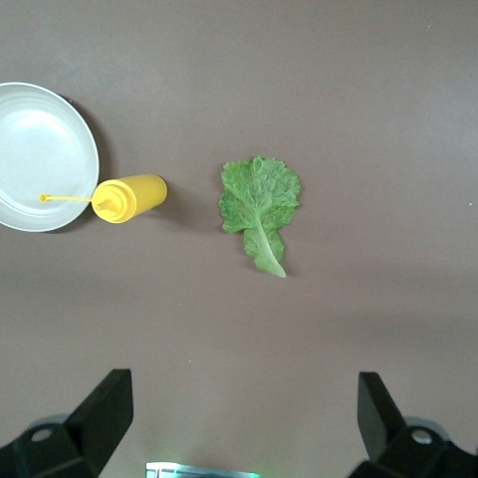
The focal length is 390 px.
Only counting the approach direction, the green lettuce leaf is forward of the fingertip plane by 15.1 inches.
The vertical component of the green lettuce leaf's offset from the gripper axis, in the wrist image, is 2.6 inches up.
